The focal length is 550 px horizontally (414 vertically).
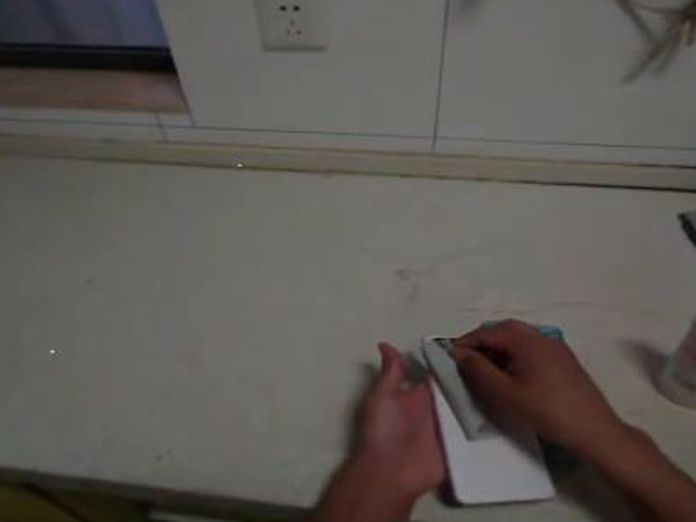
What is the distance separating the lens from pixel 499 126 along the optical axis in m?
0.726

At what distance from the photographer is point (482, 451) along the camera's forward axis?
0.408 m

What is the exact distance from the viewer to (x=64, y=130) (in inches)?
33.00

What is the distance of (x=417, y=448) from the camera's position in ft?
1.337

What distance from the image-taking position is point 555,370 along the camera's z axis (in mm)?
388

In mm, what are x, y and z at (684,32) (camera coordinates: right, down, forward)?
(375, -338, 569)

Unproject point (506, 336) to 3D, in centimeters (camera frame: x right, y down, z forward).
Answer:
(11.9, 7.3, 41.3)

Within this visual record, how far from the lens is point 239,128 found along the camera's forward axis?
801 mm

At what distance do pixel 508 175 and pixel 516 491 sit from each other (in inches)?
22.17

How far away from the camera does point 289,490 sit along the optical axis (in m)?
0.428

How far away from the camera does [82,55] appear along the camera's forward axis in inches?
33.32

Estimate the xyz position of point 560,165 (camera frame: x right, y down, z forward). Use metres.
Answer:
(0.308, -0.184, 0.767)

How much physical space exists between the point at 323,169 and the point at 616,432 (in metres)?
0.618

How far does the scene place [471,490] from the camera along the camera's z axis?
38.9 cm
